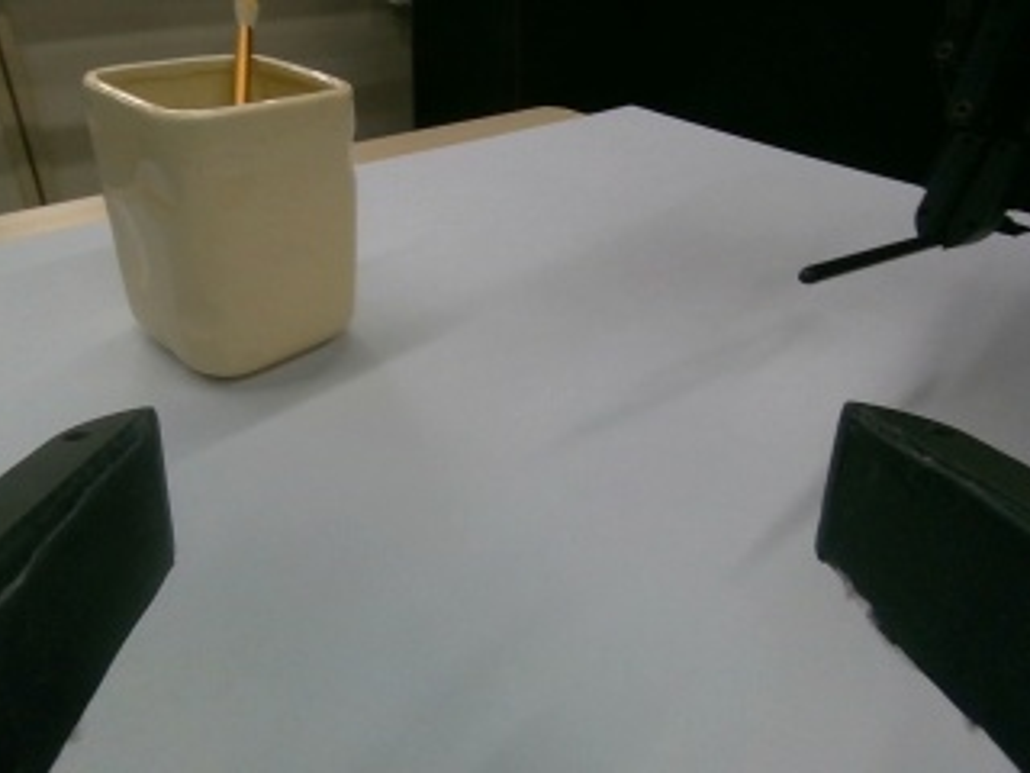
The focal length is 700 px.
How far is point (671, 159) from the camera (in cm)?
56.5
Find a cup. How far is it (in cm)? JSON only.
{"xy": [226, 175], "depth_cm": 23.8}
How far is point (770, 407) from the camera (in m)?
0.296
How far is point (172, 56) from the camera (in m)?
1.421
